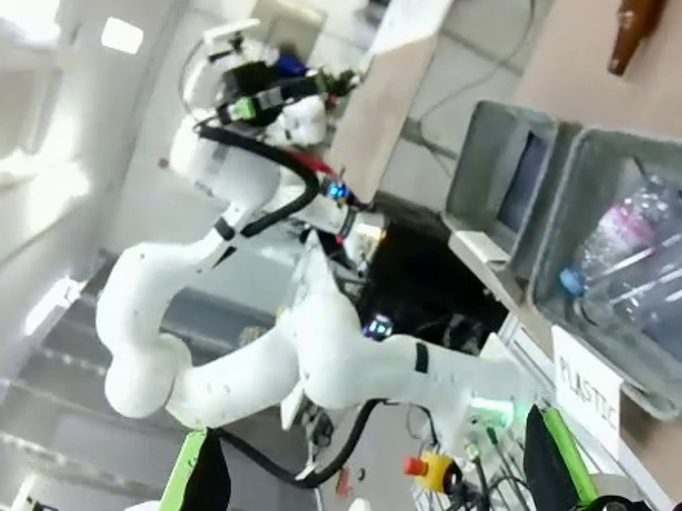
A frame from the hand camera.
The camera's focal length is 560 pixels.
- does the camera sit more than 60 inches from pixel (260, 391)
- nope
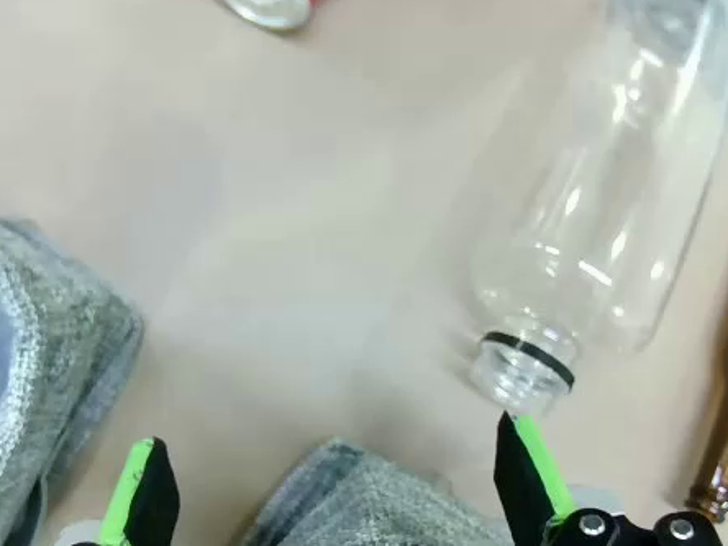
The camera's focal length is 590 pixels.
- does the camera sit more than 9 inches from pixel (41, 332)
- nope
